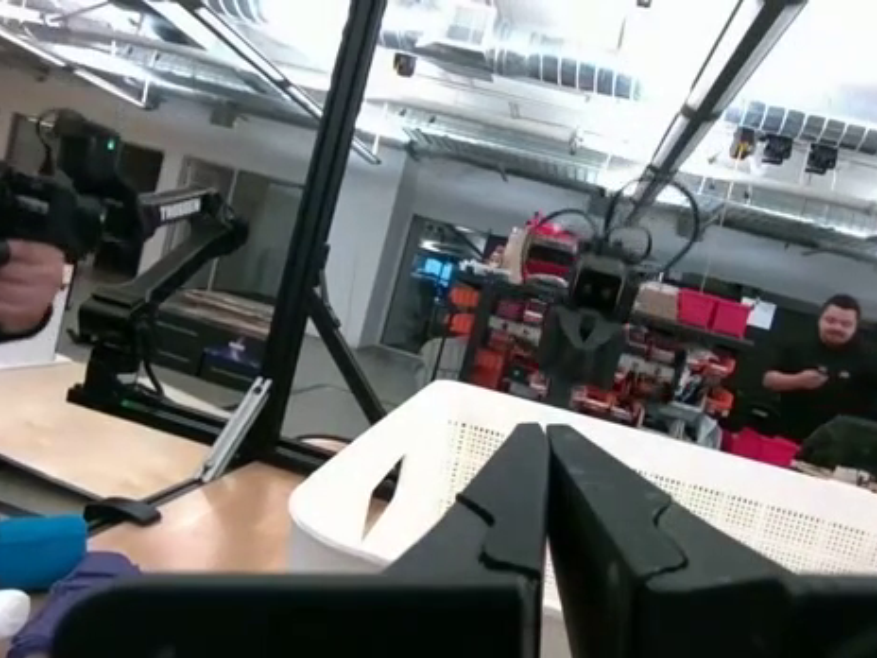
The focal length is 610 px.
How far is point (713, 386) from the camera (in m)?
2.175
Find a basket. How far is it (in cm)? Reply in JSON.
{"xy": [825, 526], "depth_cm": 40.2}
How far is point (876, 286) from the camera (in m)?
4.275
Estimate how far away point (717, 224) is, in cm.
440.9
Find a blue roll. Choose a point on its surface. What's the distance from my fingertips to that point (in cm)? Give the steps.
Where the fingertips would meet: at (541, 446), depth: about 10.9 cm
Blue roll: at (34, 545), depth: about 42.1 cm
Ahead = object depth - fingertip depth = 42.1 - 10.9 = 31.2 cm
Right of the fingertips: about -32.2 cm
Down from the fingertips: about 12.3 cm
Distance = sqrt(ahead^2 + right^2 + down^2) = sqrt(31.2^2 + (-32.2)^2 + 12.3^2) = 46.5 cm
